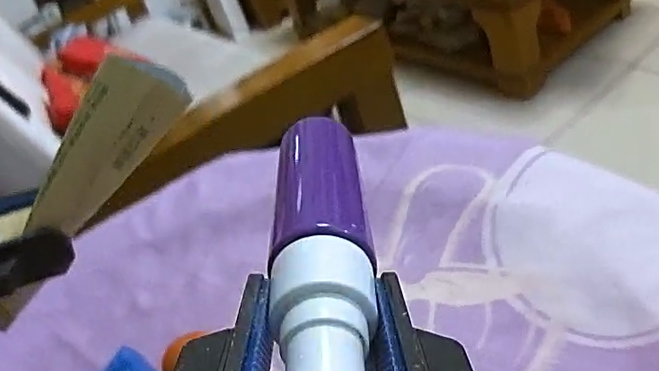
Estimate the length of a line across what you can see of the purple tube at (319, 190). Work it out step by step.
Physical span ≈ 2.2 cm
Opposite edges: (275, 187), (362, 194)
Span in the image = √((362 - 275)² + (194 - 187)²) = 87 px
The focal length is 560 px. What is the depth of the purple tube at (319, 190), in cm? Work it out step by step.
Distance from the camera = focal length · physical span / span in the image = 560 · 2.2 / 87 = 14.2 cm
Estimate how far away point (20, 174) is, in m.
0.95
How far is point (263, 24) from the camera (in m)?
3.09
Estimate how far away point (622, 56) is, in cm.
173.9
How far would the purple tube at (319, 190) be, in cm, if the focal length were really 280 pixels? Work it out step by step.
Distance from the camera = focal length · physical span / span in the image = 280 · 2.2 / 87 = 7.1 cm
